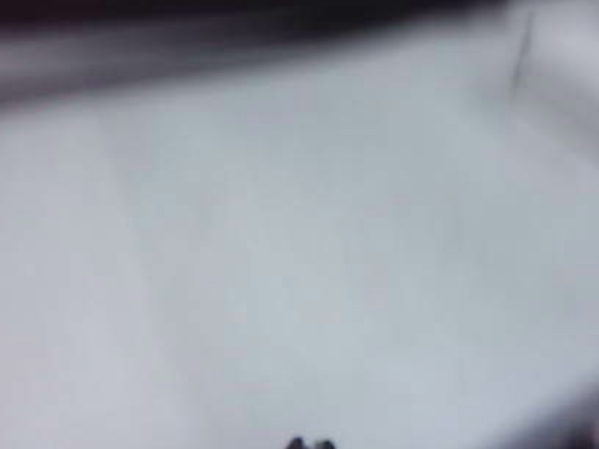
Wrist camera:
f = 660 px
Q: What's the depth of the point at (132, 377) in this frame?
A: 19.6 cm
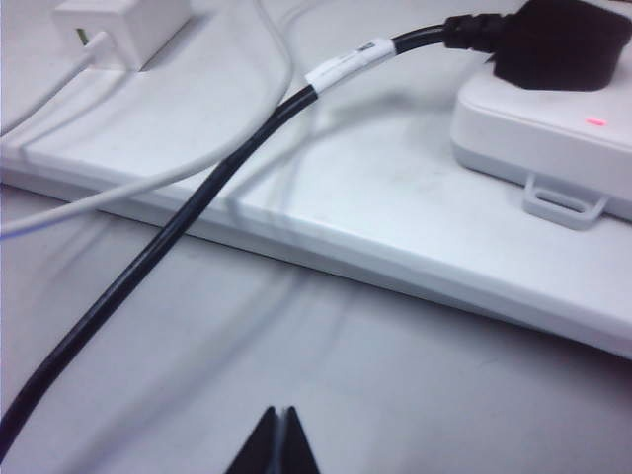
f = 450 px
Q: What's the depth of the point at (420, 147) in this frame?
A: 18.0 cm
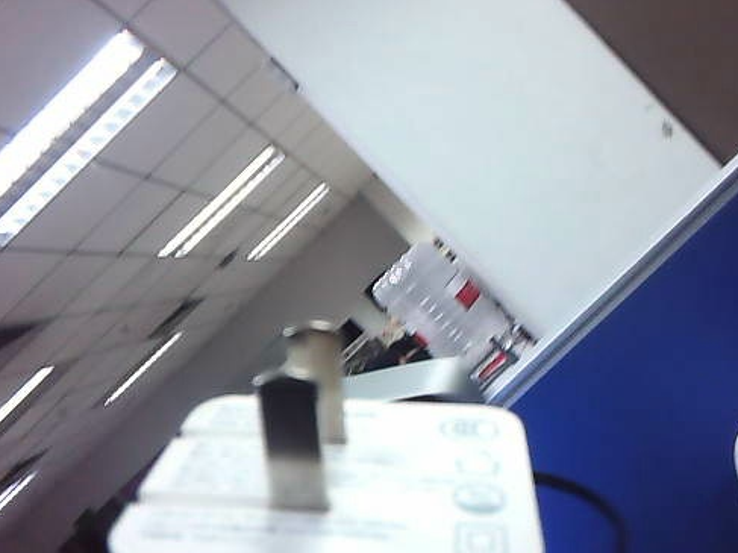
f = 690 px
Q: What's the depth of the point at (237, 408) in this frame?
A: 9.3 cm
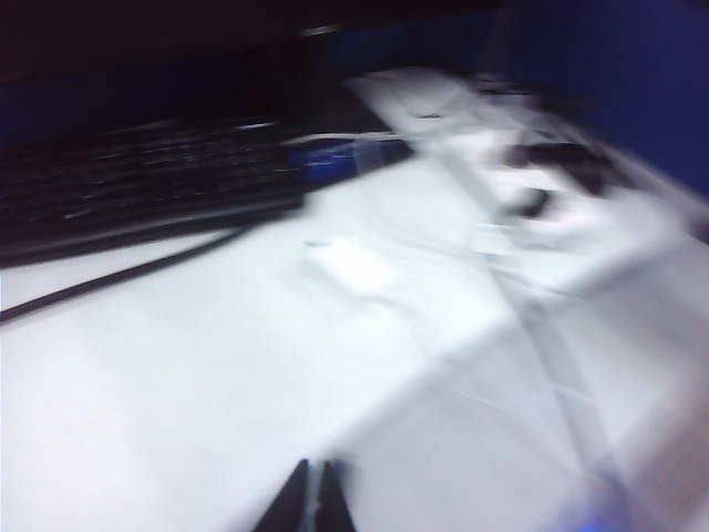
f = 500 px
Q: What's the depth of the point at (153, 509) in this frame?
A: 30.5 cm
